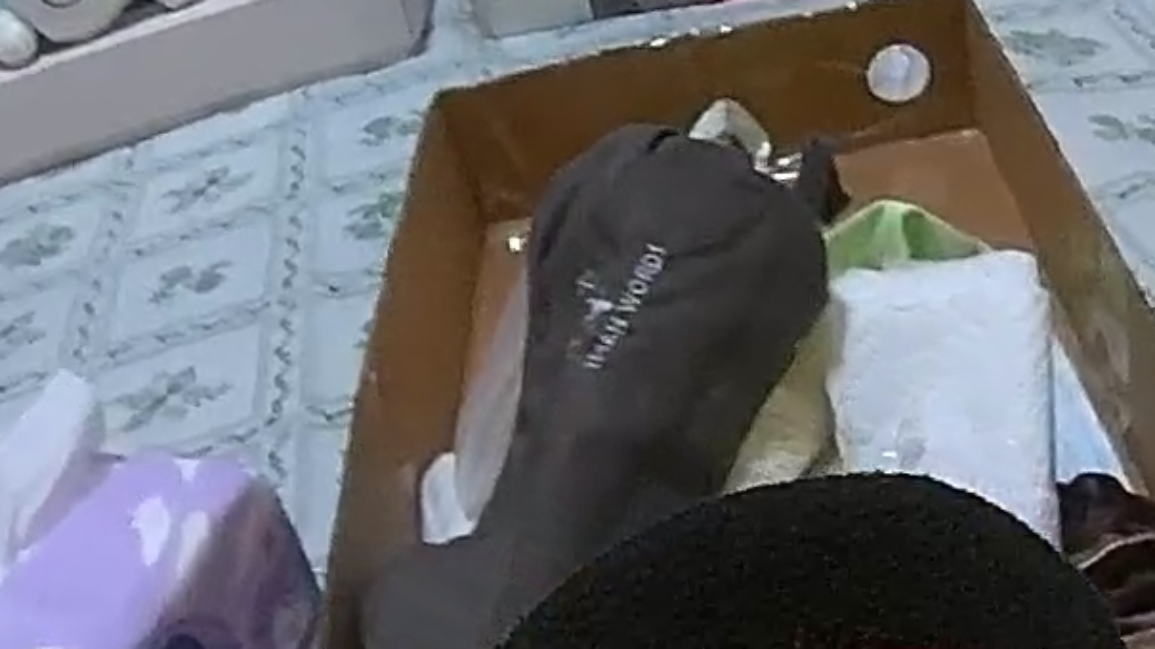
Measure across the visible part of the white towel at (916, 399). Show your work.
Real size ≈ 5.2 cm
Opposite edges: (831, 402), (1050, 395)
Size in the image = √((1050 − 831)² + (402 − 395)²) = 219 px
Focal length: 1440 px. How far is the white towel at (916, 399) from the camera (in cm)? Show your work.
Distance = focal length × real size ÷ size in the image = 1440 × 5.2 ÷ 219 = 34.2 cm
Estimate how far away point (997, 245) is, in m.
0.51
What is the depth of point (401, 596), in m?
0.32
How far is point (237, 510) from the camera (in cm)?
36.9
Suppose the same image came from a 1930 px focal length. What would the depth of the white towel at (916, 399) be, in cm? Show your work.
Distance = focal length × real size ÷ size in the image = 1930 × 5.2 ÷ 219 = 45.8 cm
